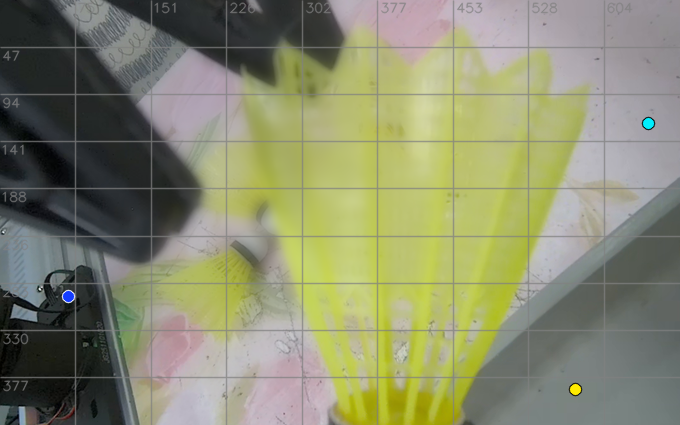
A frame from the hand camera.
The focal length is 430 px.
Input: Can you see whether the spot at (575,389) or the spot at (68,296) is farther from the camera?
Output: The spot at (68,296).
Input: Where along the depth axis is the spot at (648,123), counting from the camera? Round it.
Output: Around 9in.
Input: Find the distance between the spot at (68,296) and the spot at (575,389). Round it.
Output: Around 19in.
